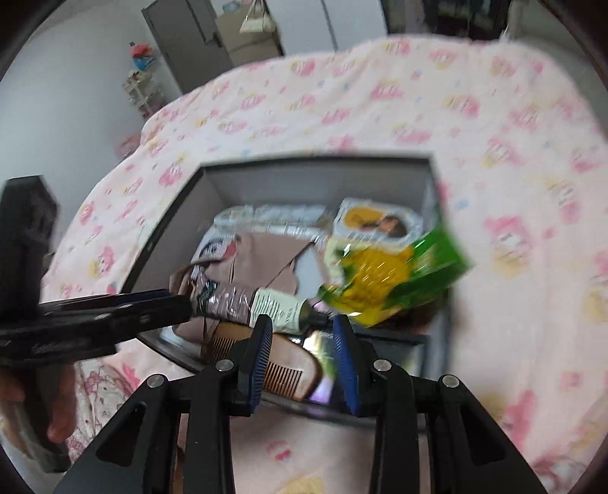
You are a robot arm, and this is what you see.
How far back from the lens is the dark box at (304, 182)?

26.4 cm.

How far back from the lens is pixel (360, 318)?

16.8 cm.

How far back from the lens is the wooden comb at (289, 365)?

17.1 cm.

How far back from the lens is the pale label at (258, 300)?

19.9 cm.

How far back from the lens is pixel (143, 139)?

85.9 cm.

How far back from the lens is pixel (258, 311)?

19.4 cm.

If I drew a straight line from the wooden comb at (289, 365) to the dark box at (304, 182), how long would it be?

19.7 cm.

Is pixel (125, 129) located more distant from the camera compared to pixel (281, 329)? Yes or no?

Yes.

